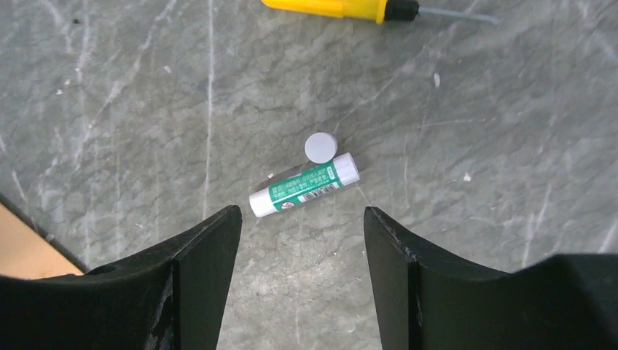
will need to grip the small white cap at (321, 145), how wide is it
20 mm
